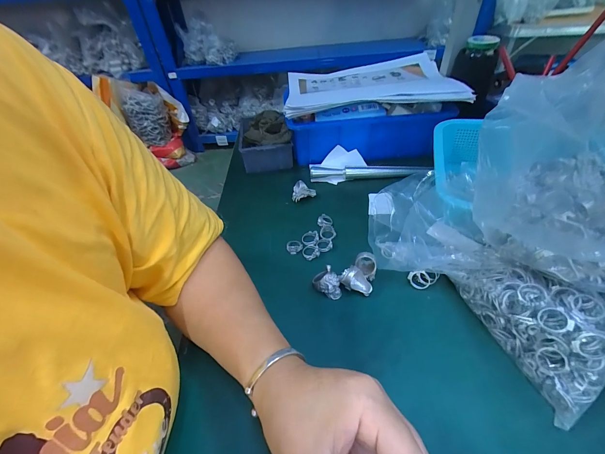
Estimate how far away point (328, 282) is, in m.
0.31
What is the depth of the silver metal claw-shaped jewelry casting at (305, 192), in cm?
44.5
